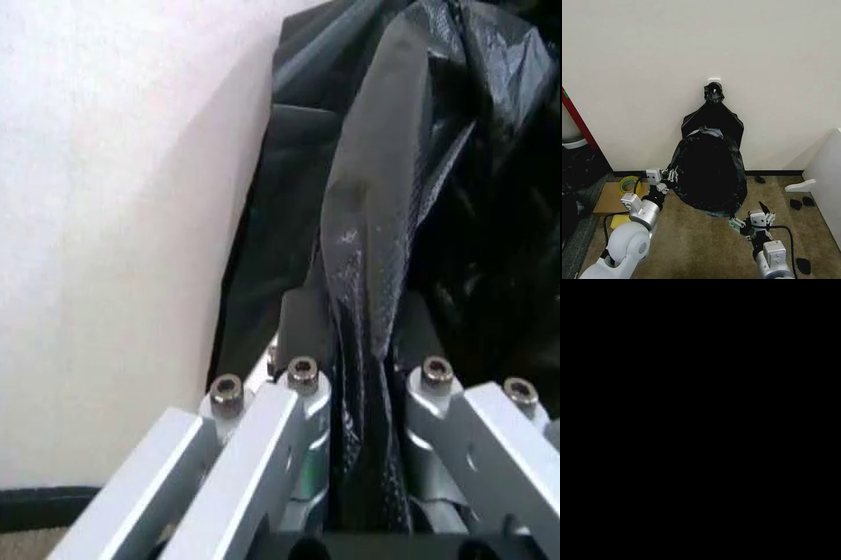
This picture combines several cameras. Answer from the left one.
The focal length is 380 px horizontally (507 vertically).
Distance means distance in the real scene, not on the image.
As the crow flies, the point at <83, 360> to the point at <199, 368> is 11.5cm.
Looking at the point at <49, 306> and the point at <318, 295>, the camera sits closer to the point at <318, 295>.
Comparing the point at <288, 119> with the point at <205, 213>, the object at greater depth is the point at <205, 213>.
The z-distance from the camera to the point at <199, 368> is 43.6cm.
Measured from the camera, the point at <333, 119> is 30.2cm away.
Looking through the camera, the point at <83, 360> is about 38.9cm away.
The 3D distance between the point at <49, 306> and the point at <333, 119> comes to 28.1cm.
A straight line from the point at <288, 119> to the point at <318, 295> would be 17.9cm long.
